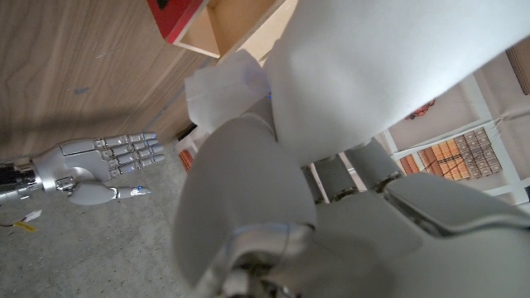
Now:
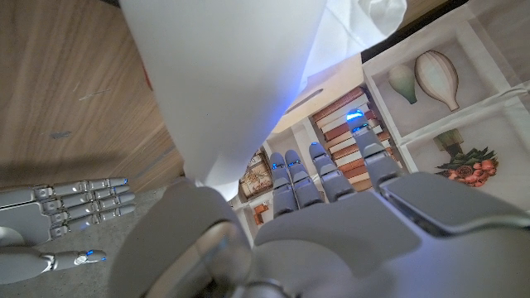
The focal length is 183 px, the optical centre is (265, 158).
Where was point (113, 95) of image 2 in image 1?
[121, 52]
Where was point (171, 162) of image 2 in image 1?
[169, 119]
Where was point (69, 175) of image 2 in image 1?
[87, 129]
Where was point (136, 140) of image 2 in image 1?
[139, 95]
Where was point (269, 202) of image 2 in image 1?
hidden
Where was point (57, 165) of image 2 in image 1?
[77, 121]
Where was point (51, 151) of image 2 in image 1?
[74, 106]
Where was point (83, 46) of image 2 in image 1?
[101, 11]
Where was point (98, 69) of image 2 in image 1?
[111, 30]
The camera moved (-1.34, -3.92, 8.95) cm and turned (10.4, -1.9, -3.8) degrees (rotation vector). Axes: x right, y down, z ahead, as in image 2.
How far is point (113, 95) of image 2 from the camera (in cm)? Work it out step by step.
Same point in image 1: (121, 52)
Lens distortion: small, but non-square pixels can throw off triangulation
Estimated depth ~ 24.5 cm
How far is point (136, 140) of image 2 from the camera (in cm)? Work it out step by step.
Same point in image 1: (139, 95)
Lens distortion: small, but non-square pixels can throw off triangulation
Estimated depth ~ 37.7 cm
